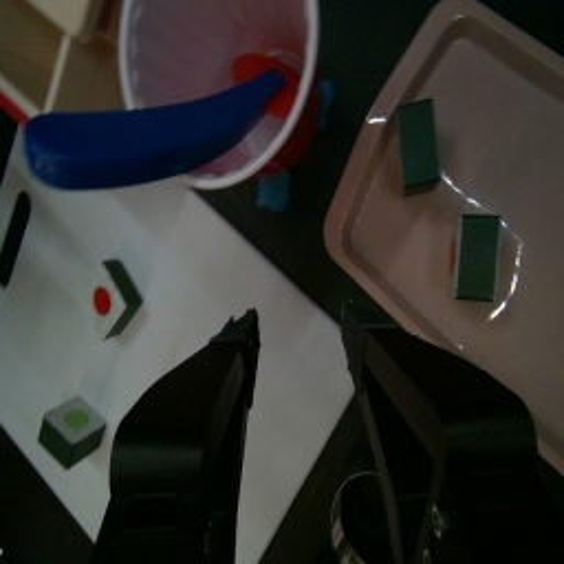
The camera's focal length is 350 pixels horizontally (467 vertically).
Estimate depth: the spot at pixel (137, 353).
=> Approximately 300 millimeters.
Give the depth of the spot at pixel (309, 230) relative to the camera.
=> Looks like 252 millimeters.
Say whether the spot at pixel (29, 261) is located less than 200 millimeters from the camera that shot this.
=> No
Give the depth of the spot at pixel (503, 203) relative to the camera.
=> It's about 215 millimeters away.
If you measured straight from the spot at pixel (309, 230) to the spot at pixel (137, 353) with a ruler, what would you get?
=> About 172 millimeters, straight-line.
The spot at pixel (503, 203) is how far from the spot at pixel (18, 234)?
=> approx 417 millimeters
Give the 3D distance separating the spot at pixel (29, 261) and the spot at pixel (144, 388).
=> 155 millimeters or so.
How far does the spot at pixel (18, 234) lie from the point of view of this shot?
=> About 335 millimeters from the camera.
